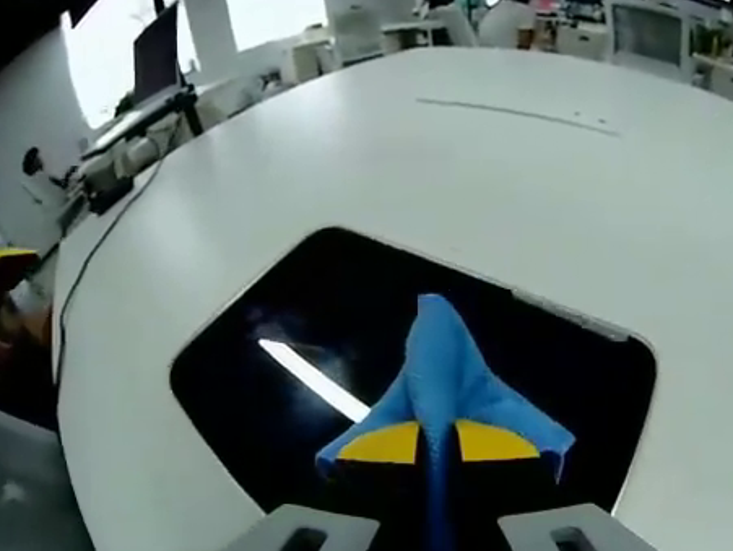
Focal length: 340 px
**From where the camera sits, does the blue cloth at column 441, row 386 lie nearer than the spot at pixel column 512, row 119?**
yes

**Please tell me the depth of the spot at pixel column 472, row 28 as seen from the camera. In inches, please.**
Maybe 56.8 in.

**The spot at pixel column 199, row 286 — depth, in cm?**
The depth is 24.2 cm.

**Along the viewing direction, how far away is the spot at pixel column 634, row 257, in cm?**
Close to 16.6 cm.

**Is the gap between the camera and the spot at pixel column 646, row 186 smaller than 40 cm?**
yes

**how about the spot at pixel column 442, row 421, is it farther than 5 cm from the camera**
yes

